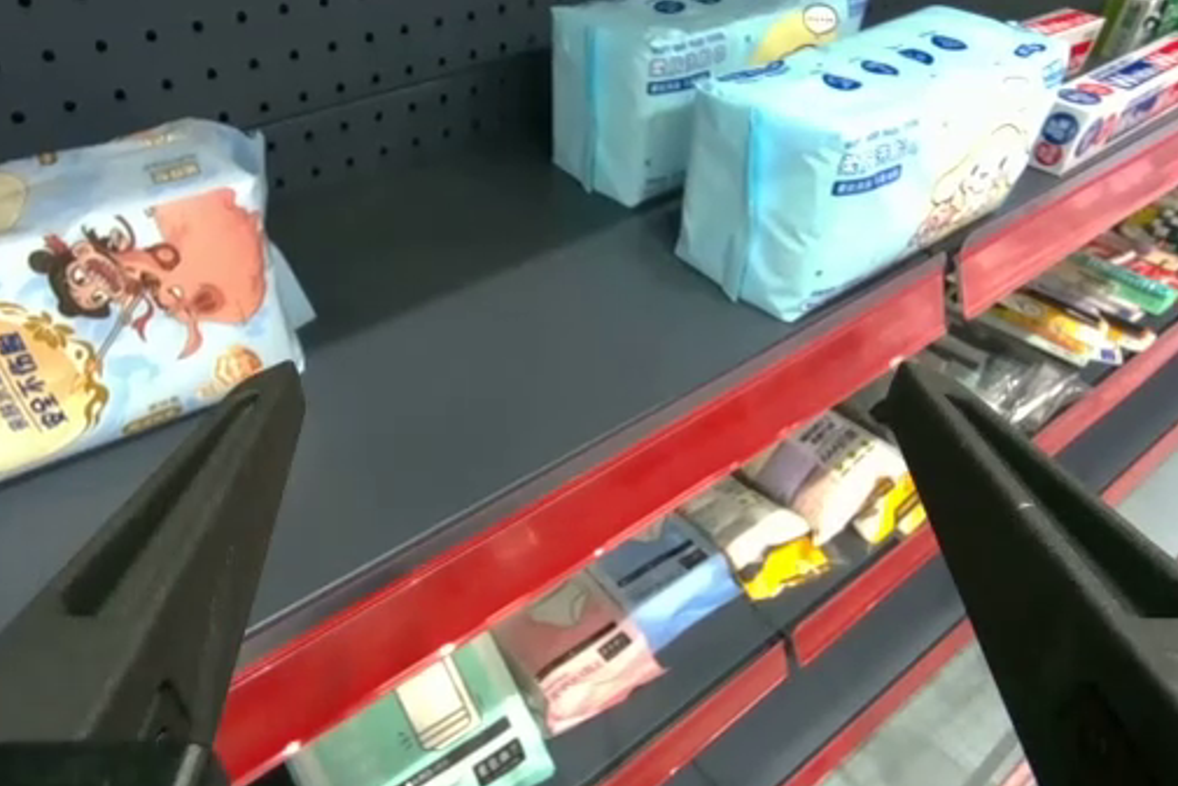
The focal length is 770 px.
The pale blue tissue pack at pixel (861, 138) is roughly 4.8 inches across.
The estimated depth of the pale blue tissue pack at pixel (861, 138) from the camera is 13.5 inches.
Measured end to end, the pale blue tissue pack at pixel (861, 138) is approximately 8.3 inches.
